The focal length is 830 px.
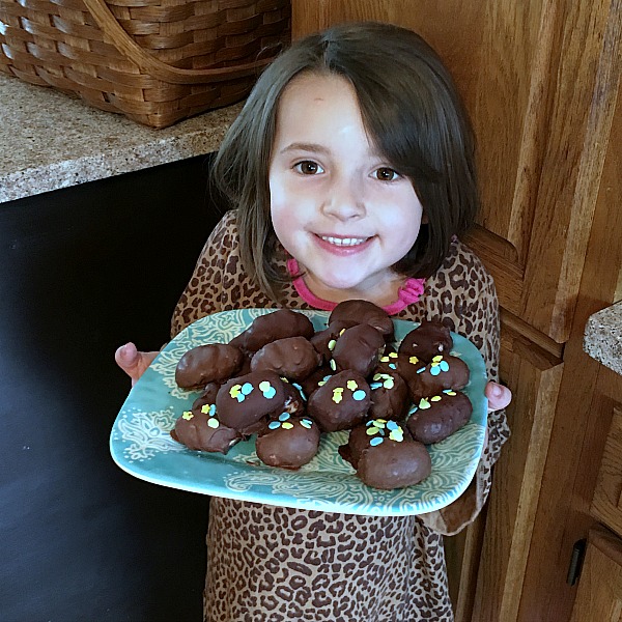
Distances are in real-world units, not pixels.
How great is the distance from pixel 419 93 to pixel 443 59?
96 millimetres

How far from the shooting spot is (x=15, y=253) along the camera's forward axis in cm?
117

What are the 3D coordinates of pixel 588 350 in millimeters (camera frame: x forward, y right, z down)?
(932, 312, 45)

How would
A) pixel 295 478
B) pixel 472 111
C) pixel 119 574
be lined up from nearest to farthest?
pixel 295 478 → pixel 472 111 → pixel 119 574

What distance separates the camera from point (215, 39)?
1.22 m

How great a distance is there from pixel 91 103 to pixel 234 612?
2.60ft

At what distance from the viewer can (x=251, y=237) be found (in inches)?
44.6

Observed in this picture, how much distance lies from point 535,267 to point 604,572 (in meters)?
0.43

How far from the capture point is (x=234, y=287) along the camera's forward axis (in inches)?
45.5

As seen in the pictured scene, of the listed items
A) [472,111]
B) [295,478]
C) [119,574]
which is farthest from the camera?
[119,574]

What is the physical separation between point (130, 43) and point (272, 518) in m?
0.67

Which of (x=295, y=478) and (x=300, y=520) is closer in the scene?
(x=295, y=478)

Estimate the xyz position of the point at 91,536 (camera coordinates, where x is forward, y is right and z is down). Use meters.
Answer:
(1.47, -0.39, 0.40)

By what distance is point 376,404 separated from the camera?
0.92m

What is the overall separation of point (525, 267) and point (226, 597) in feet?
2.16

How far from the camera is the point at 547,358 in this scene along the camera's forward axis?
1.07m

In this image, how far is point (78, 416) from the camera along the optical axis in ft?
4.38

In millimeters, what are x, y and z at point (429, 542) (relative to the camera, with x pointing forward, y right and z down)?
(1230, 176, 344)

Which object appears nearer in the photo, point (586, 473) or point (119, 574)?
point (586, 473)

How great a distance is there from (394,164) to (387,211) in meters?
0.06

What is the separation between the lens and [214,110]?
1.31 metres

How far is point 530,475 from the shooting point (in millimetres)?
1178

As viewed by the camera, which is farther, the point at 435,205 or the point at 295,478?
the point at 435,205
